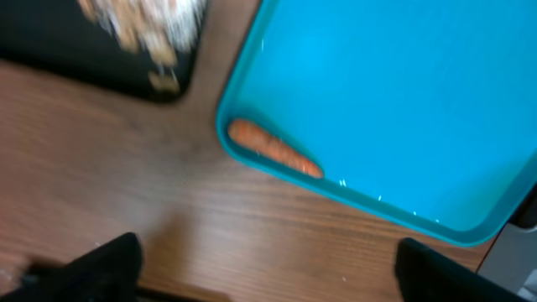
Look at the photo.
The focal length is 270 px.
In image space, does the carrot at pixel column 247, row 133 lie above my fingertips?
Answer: Yes.
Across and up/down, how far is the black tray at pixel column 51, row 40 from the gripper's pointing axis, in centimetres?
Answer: Left by 20.1 centimeters, up by 5.5 centimeters.
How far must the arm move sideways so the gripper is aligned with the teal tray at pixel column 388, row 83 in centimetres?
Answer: Right by 13.4 centimeters.
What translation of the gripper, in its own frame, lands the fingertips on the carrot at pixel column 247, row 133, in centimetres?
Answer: Left by 2.2 centimeters, down by 3.2 centimeters, forward by 18.3 centimeters.
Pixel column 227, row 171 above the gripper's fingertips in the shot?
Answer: Yes.
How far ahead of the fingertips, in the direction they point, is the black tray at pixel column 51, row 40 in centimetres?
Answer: 19.8 centimeters.
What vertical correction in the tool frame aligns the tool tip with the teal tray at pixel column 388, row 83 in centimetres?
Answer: Up by 0.7 centimeters.
